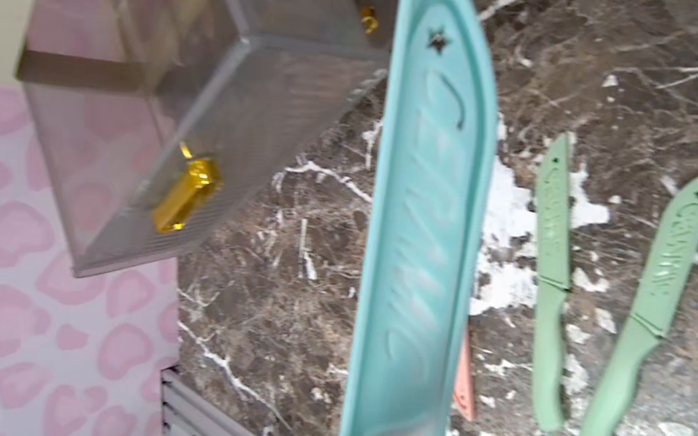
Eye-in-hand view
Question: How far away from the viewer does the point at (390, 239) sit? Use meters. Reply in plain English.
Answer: The camera sees the point at (390, 239) at a depth of 0.078 meters.

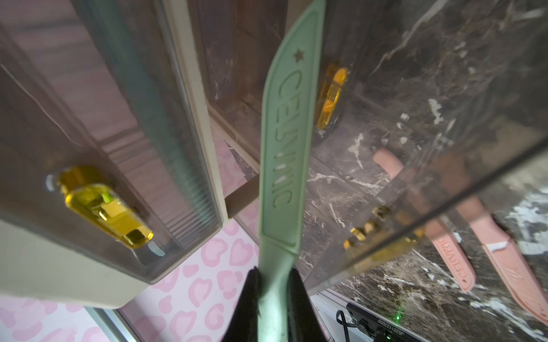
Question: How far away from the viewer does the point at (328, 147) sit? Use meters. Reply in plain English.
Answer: The camera sees the point at (328, 147) at a depth of 0.256 meters.

